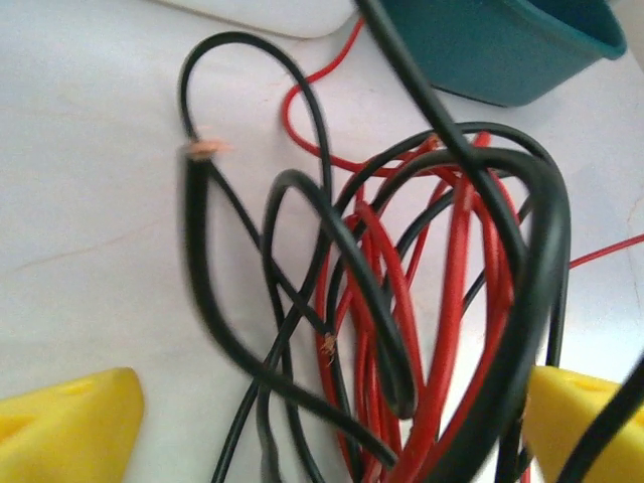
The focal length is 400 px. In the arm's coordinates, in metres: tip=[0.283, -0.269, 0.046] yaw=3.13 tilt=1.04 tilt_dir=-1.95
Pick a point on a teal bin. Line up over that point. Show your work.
Teal bin: at (501, 52)
Where the gripper would land: (278, 399)
Error right in the image: about 0.096 m
Error up in the image: about 0.167 m
Image right, in the arm's axes = (cos(yaw), sin(yaw)) = (cos(3.13), sin(3.13)) = (-1.000, 0.012)
Image up, in the arm's axes = (-sin(yaw), cos(yaw)) = (-0.012, -1.000)
Move = error right * image right + error up * image up = 0.096 * (-1.000, 0.012) + 0.167 * (-0.012, -1.000) = (-0.098, -0.166) m
New position = tip + move = (0.283, -0.269) + (-0.098, -0.166) = (0.185, -0.435) m
Length of the move = sqrt((-0.098)^2 + (-0.166)^2) = 0.193 m
Lined up already (within 0.02 m)? 0.193 >= 0.02, so no
